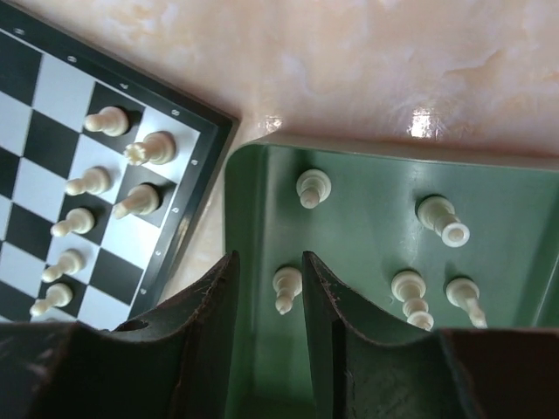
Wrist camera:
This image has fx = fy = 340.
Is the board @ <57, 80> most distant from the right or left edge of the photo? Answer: right
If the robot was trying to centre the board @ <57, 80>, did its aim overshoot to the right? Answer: yes
